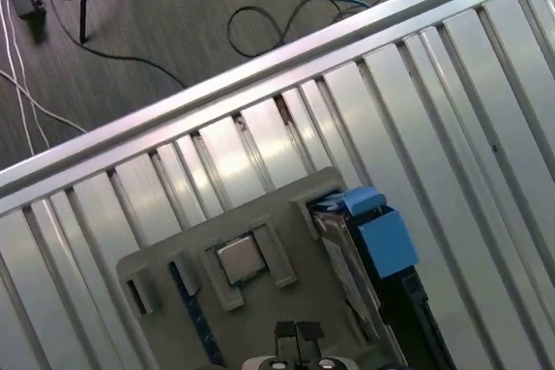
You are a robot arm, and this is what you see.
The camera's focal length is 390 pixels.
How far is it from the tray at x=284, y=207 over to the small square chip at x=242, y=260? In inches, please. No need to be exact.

It comes to 2in.

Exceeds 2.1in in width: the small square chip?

no

